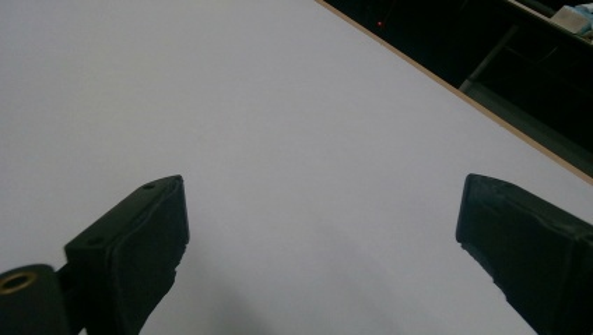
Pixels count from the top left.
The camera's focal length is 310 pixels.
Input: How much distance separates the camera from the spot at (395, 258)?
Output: 17.8 cm
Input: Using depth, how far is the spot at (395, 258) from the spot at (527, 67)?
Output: 166.0 cm
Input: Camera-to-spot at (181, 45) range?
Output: 25.9 cm
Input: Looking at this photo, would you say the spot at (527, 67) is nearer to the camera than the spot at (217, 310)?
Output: no
